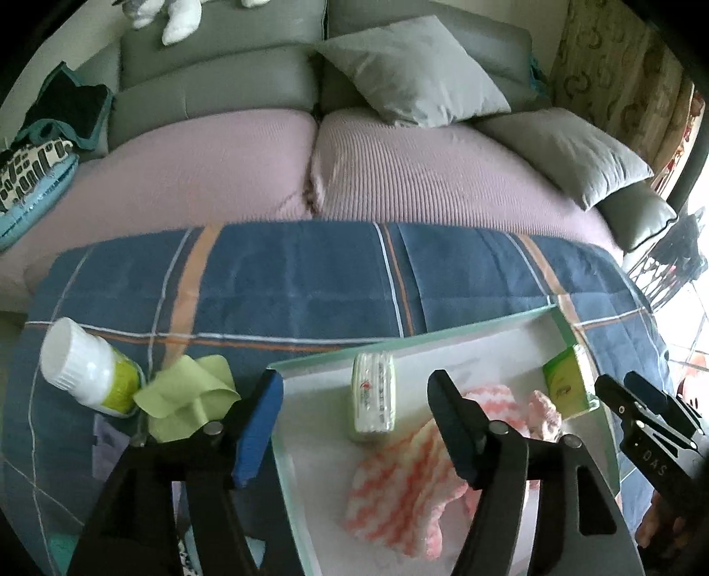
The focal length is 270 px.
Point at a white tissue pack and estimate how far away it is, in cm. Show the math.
Location: (375, 391)
Edges: (351, 395), (395, 395)
Span in pixels = 395 - 351 = 44 px
Physical span ≈ 2.4 cm
Distance = focal length * physical span / span in pixels = 270 * 2.4 / 44 = 14.7 cm
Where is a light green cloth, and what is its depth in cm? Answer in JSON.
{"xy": [187, 394], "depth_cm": 13.7}
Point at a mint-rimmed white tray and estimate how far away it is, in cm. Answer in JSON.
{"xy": [443, 337], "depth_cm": 21.1}
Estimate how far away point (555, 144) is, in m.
0.410
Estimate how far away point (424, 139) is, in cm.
46.7
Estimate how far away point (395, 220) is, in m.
0.348
